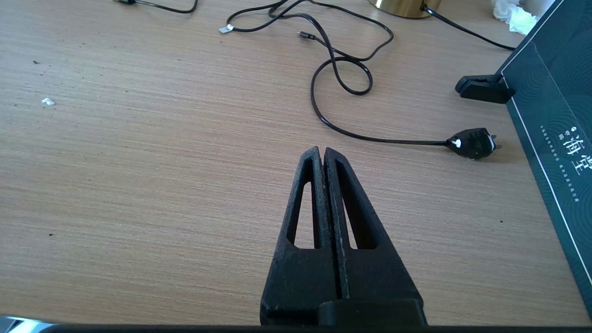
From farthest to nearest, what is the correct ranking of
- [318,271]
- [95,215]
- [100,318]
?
[95,215]
[100,318]
[318,271]

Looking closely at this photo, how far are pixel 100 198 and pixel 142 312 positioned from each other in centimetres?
10.2

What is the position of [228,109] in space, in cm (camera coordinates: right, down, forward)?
(-7.2, -6.0, 31.2)

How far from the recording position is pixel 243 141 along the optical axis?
0.292 m

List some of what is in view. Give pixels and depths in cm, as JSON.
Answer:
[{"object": "dark box", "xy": [551, 115], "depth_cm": 30.6}]

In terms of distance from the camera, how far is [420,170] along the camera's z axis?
0.300 meters

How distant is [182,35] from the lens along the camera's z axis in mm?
373

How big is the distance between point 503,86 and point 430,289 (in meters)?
0.280

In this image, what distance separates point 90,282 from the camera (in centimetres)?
20.9

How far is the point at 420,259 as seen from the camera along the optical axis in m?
0.248

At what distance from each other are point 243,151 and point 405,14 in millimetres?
353

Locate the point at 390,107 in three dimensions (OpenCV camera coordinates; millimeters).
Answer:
(107, -69, 344)

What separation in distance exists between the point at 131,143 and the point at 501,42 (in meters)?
0.526

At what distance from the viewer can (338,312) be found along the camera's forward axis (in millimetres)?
61

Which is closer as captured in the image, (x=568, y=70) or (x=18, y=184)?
(x=18, y=184)

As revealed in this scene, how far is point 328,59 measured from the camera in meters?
0.379

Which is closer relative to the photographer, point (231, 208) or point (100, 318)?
point (100, 318)

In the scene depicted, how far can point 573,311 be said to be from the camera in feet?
0.788
